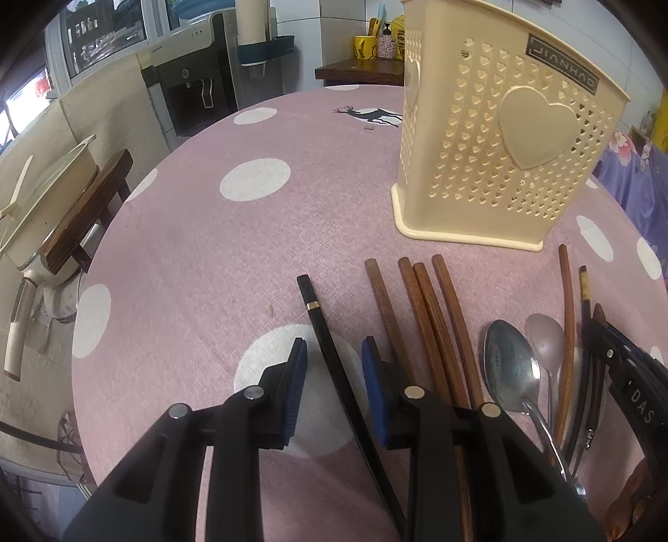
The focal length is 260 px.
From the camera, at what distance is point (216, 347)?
0.132 meters

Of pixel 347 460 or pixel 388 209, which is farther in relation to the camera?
pixel 388 209

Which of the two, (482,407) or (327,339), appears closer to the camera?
(482,407)

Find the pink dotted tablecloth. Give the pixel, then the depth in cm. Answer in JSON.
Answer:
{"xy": [259, 249], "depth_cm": 17.0}

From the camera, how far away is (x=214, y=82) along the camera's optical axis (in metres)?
0.499

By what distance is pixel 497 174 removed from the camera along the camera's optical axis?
0.387ft

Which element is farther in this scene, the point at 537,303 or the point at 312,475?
the point at 537,303

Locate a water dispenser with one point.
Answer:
(196,79)

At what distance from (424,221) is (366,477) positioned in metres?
0.155

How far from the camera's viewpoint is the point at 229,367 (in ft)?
0.412

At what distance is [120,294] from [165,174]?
6.84 inches

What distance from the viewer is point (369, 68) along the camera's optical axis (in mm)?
563

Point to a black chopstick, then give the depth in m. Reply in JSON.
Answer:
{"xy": [330, 346], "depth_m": 0.128}

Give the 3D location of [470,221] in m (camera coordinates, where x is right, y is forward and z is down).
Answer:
(0.092, 0.154, -0.040)

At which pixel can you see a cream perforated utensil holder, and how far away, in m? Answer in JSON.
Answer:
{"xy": [497, 162], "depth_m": 0.111}

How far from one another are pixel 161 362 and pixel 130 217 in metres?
0.185

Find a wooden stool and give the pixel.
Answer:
(82, 208)

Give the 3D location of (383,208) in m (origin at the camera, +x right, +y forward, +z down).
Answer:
(0.037, 0.189, -0.055)

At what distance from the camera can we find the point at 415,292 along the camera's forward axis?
5.62 inches

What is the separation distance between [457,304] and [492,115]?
0.352ft

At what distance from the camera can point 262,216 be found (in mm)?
189

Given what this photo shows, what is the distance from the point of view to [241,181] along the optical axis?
219mm
